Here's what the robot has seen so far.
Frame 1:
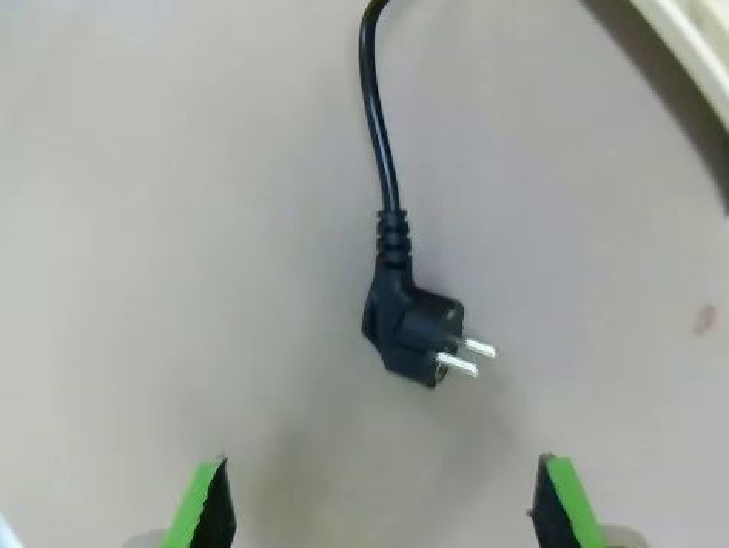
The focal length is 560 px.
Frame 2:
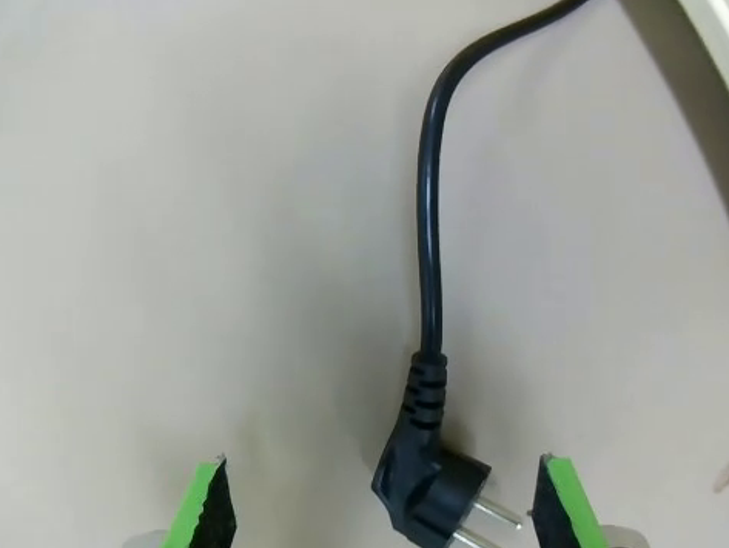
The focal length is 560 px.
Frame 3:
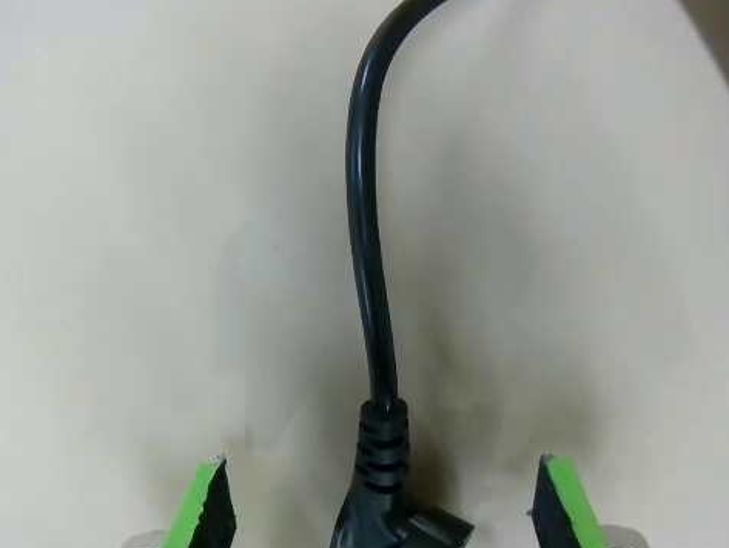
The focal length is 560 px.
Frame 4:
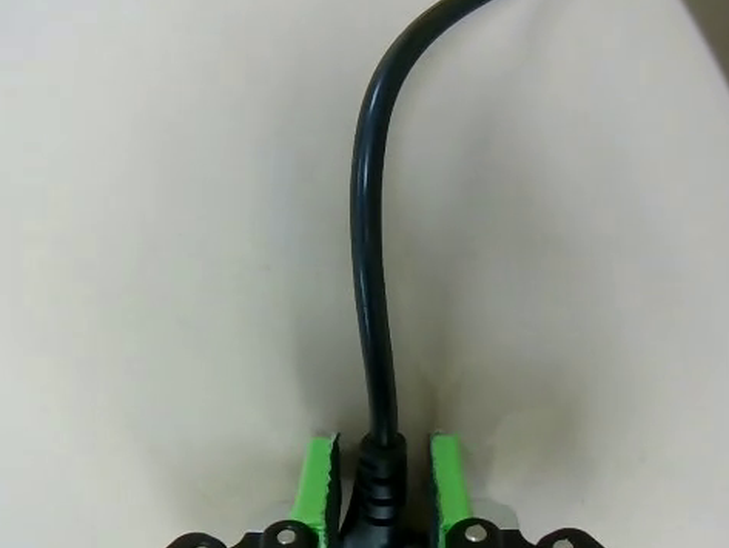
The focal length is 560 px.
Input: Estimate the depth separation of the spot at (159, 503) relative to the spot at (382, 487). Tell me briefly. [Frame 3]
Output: The spot at (159, 503) sits 30 millimeters further back.
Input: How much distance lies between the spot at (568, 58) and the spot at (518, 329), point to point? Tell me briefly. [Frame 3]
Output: Straight line: 82 millimeters.
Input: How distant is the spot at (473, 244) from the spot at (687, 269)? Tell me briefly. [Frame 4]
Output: About 69 millimeters.
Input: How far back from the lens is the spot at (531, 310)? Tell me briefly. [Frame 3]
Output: I'd estimate 158 millimeters.
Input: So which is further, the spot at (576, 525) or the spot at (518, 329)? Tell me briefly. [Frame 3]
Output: It would be the spot at (518, 329).
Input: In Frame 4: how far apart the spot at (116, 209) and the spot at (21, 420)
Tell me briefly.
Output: Straight line: 83 millimeters.
